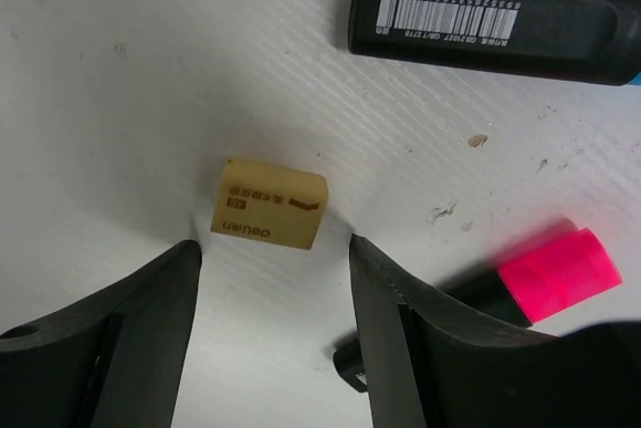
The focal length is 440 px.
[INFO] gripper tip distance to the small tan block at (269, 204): 0.026 m
